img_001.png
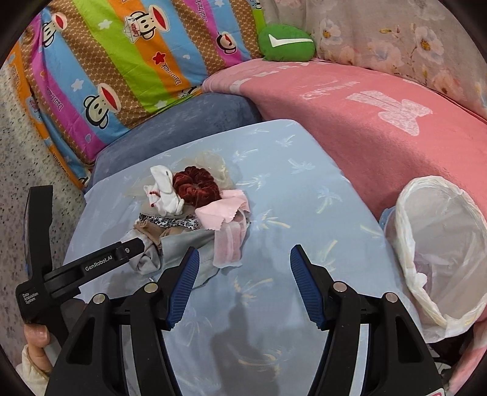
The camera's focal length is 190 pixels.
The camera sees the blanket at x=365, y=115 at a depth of 0.312 m.
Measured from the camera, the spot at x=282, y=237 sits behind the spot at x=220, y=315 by 0.048 m.
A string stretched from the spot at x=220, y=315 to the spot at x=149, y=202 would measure 0.191 m.
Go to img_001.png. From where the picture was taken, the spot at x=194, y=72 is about 0.803 m away.
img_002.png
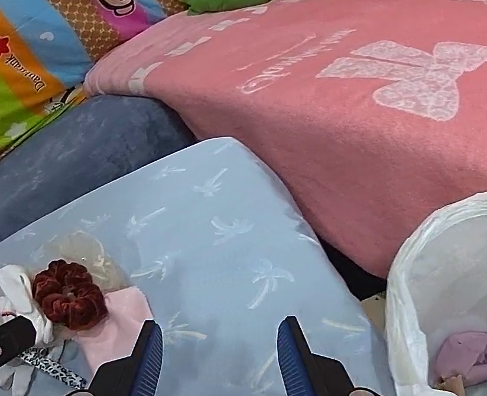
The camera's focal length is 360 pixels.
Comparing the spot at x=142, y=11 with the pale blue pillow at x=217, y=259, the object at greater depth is the spot at x=142, y=11.
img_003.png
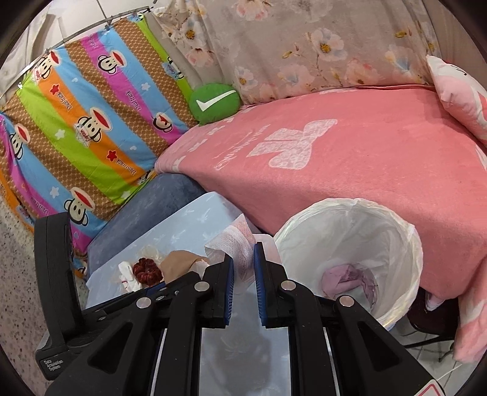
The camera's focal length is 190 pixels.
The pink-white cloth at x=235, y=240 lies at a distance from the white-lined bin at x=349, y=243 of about 0.348 m.
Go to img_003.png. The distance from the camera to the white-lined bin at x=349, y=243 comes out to 0.367 m.
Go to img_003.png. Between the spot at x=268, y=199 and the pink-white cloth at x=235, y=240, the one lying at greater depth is the spot at x=268, y=199.
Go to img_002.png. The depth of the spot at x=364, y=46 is 0.556 m.
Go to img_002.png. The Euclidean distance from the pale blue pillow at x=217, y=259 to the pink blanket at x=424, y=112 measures 0.279 m.
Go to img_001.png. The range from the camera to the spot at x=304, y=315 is 0.165 m.
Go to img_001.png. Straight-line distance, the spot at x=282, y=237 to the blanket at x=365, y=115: 0.325 m.
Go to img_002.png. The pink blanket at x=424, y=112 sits 0.368 m from the camera.
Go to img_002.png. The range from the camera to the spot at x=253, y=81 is 0.549 m.
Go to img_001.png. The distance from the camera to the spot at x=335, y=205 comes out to 0.245 m.
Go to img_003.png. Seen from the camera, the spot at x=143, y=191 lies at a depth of 1.020 m.
